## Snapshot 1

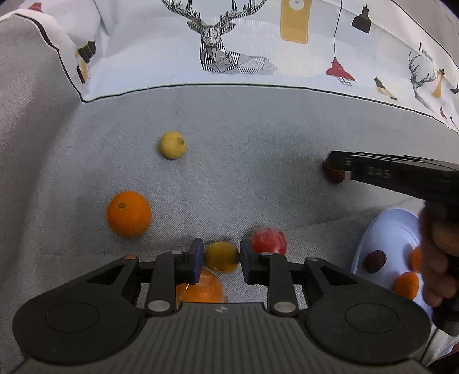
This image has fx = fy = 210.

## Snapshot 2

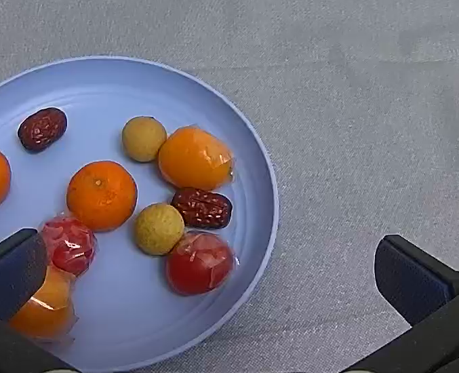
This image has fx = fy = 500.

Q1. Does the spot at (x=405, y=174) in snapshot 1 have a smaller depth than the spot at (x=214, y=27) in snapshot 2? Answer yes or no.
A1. yes

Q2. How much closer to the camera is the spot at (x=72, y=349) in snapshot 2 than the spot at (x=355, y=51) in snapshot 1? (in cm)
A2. 9.8cm

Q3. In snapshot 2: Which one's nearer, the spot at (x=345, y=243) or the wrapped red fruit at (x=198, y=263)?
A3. the wrapped red fruit at (x=198, y=263)

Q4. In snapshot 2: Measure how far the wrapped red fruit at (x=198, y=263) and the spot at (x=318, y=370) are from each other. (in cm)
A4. around 8.4cm

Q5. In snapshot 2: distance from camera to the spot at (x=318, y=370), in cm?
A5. around 24.8cm

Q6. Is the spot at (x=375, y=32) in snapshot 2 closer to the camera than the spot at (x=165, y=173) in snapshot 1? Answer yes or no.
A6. no

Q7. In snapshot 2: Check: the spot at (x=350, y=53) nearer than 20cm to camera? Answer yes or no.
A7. no

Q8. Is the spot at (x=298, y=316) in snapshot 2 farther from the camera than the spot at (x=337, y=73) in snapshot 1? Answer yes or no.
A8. no

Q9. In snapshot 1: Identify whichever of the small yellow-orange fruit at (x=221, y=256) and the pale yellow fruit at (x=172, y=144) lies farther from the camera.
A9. the pale yellow fruit

